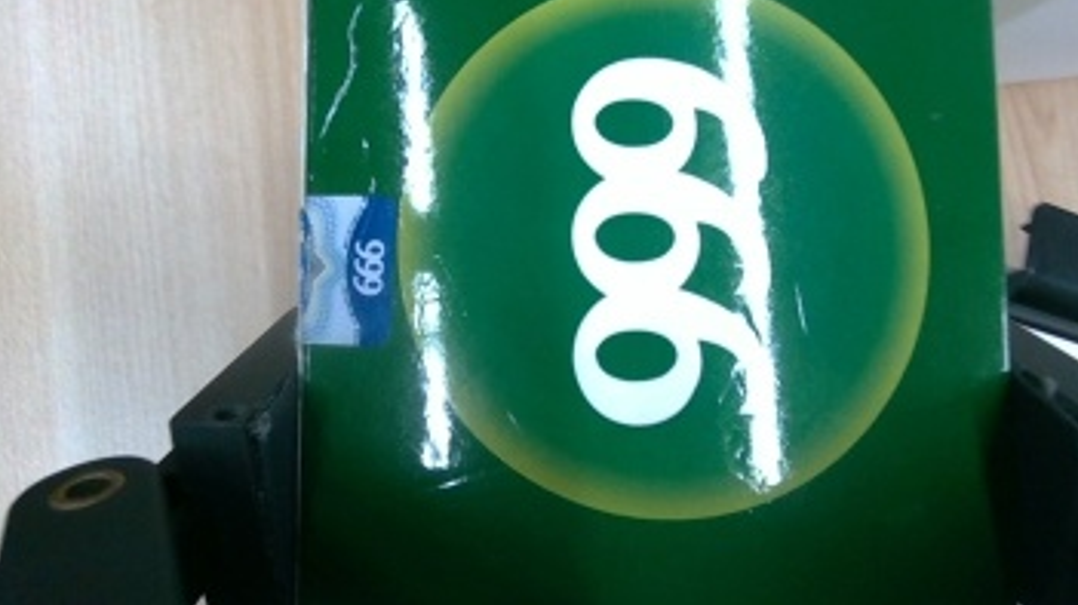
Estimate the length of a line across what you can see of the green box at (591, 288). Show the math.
Real size ~ 7.9 cm
Edge pixels: (302, 288), (1002, 288)
Apparent size = 1002 - 302 = 700 px
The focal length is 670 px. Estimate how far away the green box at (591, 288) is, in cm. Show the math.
Distance from the camera = focal length * real size / apparent size = 670 * 7.9 / 700 = 7.6 cm
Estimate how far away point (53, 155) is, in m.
0.19
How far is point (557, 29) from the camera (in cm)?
7.4
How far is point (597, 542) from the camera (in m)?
0.07
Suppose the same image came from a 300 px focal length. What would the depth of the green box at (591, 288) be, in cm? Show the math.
Distance from the camera = focal length * real size / apparent size = 300 * 7.9 / 700 = 3.4 cm
